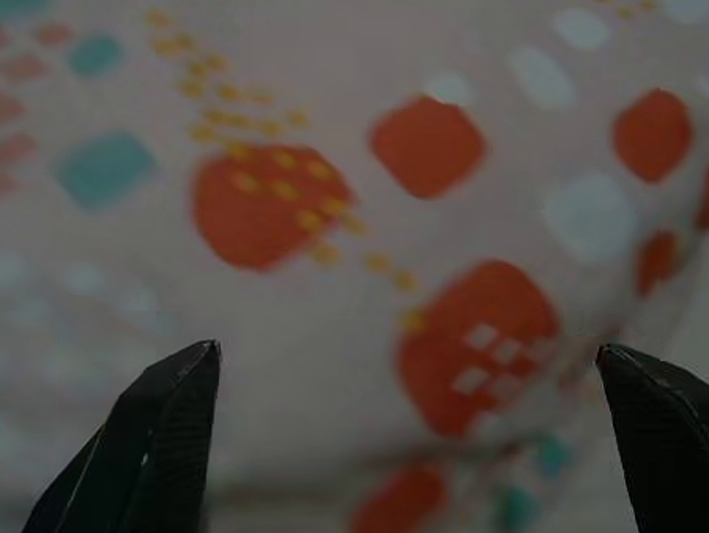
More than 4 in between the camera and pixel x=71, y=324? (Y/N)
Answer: Y
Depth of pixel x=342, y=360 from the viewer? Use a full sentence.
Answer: In camera coordinates, pixel x=342, y=360 has a depth of 147 mm.
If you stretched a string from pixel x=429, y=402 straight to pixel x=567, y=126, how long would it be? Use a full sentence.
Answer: Measured point to point, pixel x=429, y=402 and pixel x=567, y=126 are 90 mm apart.
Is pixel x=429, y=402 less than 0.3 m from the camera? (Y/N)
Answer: Y
